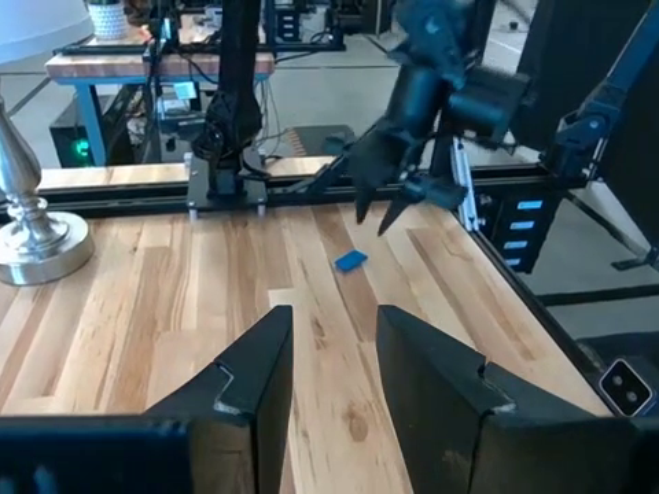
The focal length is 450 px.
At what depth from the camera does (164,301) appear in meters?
0.535

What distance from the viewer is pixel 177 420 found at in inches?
1.37

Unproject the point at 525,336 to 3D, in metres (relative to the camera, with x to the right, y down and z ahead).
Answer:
(0.224, 0.104, 0.524)

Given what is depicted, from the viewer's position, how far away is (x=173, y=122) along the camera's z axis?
8.240 feet

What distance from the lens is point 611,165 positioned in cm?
262.4

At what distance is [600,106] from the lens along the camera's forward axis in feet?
2.353

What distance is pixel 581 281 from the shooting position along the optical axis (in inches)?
79.48

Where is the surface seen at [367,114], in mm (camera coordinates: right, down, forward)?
(283, -1015, 3442)

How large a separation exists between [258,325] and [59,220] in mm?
630

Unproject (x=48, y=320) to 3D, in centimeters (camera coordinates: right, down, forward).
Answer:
(-32.9, 8.6, 49.7)

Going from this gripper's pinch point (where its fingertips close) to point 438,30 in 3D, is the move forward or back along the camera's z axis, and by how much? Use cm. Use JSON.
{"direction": "forward", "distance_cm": 32.2}

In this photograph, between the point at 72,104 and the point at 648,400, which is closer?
the point at 648,400

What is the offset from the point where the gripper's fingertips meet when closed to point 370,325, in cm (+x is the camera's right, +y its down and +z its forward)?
(4.3, 7.2, 41.3)

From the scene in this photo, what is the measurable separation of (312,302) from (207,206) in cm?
25.3

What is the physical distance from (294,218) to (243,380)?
0.643 meters

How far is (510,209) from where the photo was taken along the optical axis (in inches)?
32.25

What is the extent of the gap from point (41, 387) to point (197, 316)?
17.1 centimetres

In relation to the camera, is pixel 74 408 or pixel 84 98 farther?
pixel 84 98

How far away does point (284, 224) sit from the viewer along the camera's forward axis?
692 millimetres

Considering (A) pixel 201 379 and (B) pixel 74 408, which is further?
(B) pixel 74 408

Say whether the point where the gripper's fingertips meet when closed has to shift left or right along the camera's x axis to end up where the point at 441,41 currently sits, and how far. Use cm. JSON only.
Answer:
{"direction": "right", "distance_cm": 10.5}

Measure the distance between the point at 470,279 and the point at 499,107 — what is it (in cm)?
23.4

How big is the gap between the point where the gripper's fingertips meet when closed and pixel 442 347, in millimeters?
32

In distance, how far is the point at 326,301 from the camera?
55.4 cm

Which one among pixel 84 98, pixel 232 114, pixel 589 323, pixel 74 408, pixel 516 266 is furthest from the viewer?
pixel 589 323

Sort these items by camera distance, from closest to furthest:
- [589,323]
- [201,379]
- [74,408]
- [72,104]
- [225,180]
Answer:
[201,379] < [74,408] < [225,180] < [589,323] < [72,104]
